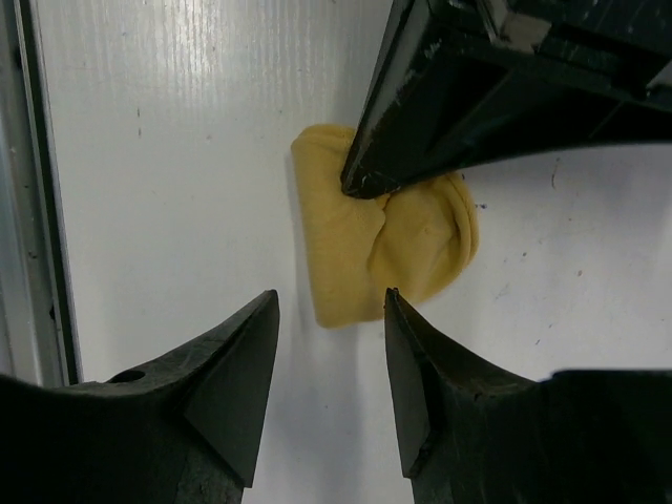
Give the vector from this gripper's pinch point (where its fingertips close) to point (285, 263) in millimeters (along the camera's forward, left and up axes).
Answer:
(35, 21, 13)

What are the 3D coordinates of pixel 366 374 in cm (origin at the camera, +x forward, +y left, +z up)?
(20.0, -1.1, -6.0)

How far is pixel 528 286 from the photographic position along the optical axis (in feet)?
0.655

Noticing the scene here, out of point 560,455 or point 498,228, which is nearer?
point 560,455

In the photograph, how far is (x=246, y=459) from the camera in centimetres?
10.4

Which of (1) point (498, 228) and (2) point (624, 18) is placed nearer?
(2) point (624, 18)

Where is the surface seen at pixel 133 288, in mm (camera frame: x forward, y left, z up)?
(179, 92, -17)

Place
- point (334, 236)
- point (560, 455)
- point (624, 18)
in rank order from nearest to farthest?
point (560, 455)
point (624, 18)
point (334, 236)

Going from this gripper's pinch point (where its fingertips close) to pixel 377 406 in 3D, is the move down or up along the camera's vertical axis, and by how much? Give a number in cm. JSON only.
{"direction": "down", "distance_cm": 6.0}

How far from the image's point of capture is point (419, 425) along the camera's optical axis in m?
0.078

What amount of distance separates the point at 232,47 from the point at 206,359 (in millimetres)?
130

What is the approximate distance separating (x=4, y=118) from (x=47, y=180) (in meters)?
0.026

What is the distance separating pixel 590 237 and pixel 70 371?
0.820ft

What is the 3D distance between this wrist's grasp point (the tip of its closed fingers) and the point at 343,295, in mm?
27

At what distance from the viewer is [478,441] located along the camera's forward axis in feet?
0.170

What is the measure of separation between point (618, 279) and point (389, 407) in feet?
0.432

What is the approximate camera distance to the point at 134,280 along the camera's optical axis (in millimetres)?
179

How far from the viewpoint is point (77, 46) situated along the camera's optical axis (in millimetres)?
157

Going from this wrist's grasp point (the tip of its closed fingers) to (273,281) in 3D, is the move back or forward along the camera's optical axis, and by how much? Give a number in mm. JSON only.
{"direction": "forward", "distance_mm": 36}

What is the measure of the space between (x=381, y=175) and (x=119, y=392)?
0.372 feet

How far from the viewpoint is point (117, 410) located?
0.155 ft

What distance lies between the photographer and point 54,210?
0.170m

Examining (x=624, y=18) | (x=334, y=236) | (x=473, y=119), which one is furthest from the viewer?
(x=334, y=236)

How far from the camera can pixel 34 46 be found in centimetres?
15.6

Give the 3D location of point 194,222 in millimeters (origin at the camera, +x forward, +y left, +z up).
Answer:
(176, 64, 12)

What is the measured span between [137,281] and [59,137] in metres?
0.065

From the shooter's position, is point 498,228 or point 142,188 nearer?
point 142,188
